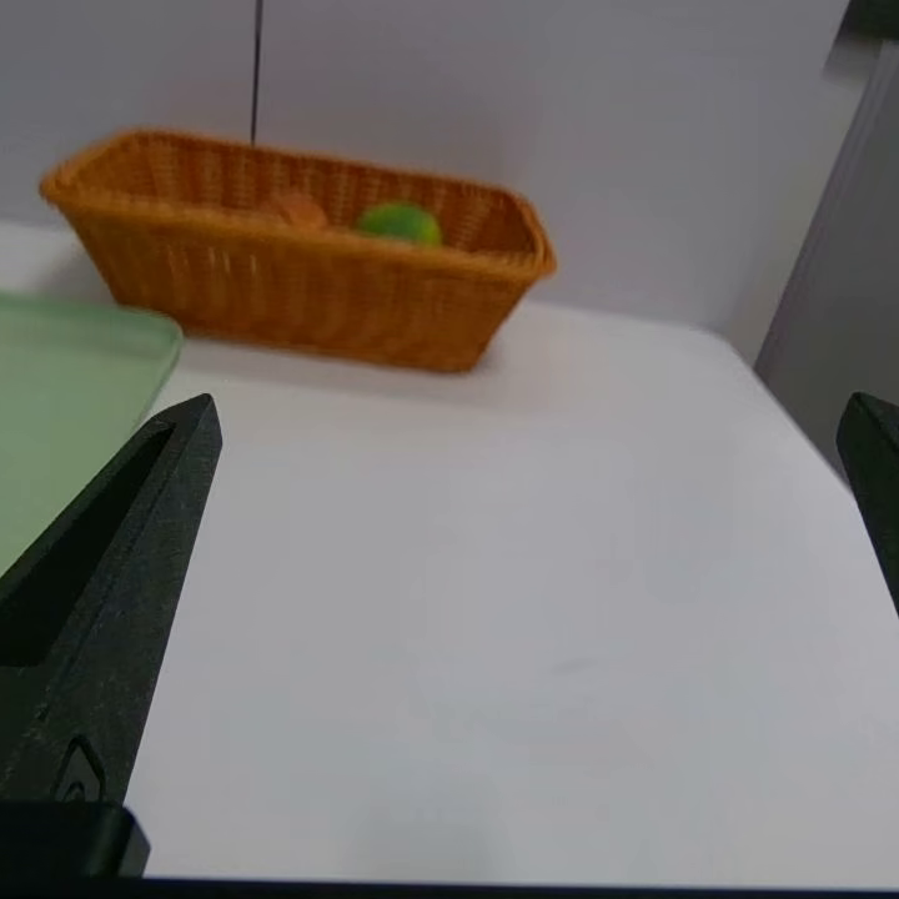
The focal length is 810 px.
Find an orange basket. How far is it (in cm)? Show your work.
Position in the image: (335, 291)
Endpoints: (62, 213), (526, 289)
Size in the image = √((526 - 62)² + (289 - 213)²) = 470 px
Actual size ≈ 25.2 cm
Depth = focal length · actual size / size in the image = 810 · 25.2 / 470 = 43.4 cm
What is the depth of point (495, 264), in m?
0.447
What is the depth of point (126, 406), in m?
0.405
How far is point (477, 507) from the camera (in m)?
0.390
